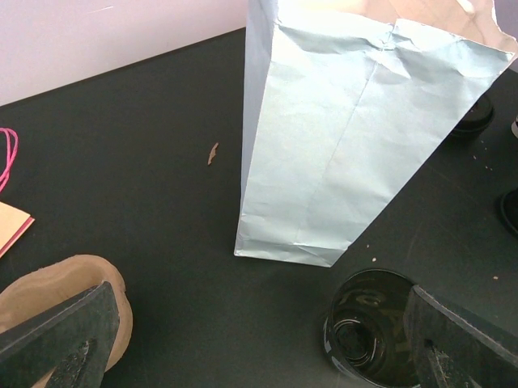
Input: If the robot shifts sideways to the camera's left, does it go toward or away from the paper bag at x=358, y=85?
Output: Away from.
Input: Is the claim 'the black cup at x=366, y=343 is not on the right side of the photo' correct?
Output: No.
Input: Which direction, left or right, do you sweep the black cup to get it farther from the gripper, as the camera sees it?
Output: Right.
